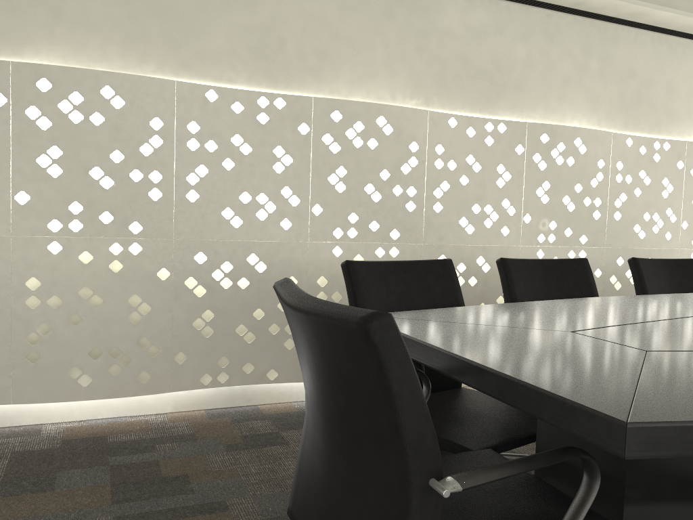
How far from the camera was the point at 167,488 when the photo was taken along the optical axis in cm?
189

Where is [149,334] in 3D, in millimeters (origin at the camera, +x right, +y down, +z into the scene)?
(-818, 311, 2496)

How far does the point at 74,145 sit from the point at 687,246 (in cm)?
346

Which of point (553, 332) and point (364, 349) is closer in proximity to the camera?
point (364, 349)

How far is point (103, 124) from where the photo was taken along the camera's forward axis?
2363mm

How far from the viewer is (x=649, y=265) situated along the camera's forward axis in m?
2.39

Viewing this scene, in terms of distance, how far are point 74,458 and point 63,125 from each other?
4.06ft

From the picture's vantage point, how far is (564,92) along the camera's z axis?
10.8 ft

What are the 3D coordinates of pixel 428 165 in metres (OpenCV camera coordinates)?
(0.40, -0.46, 2.94)

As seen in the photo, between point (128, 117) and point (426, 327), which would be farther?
point (128, 117)

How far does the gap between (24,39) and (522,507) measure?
7.75ft

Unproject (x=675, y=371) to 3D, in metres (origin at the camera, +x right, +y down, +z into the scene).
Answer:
(0.49, 0.17, 0.89)

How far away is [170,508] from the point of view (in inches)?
69.3

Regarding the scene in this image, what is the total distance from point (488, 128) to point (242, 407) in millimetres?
1863

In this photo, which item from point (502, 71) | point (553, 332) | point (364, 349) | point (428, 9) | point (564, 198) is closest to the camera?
point (364, 349)

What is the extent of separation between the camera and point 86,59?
2386mm

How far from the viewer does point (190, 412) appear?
2.62m

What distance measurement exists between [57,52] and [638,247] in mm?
3143

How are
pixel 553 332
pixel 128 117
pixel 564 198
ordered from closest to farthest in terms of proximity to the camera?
1. pixel 553 332
2. pixel 128 117
3. pixel 564 198

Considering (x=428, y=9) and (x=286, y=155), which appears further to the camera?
(x=428, y=9)

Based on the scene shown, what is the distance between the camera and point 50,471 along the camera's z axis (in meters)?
1.98

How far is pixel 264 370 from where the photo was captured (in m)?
2.72

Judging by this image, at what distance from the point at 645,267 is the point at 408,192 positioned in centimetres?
113
